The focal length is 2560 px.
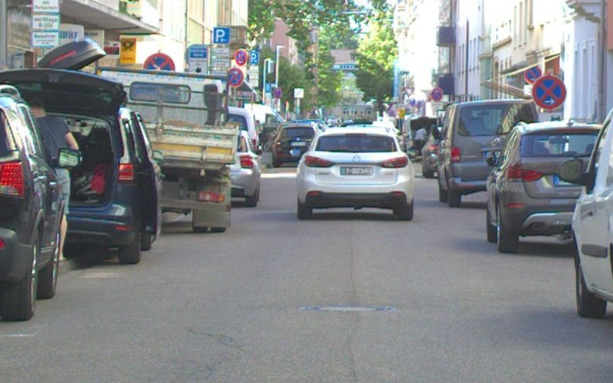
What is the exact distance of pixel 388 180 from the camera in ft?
127

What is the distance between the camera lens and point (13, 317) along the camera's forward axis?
771 inches

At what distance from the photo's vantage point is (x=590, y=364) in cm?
1615

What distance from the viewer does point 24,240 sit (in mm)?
18330

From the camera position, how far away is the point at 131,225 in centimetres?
2649
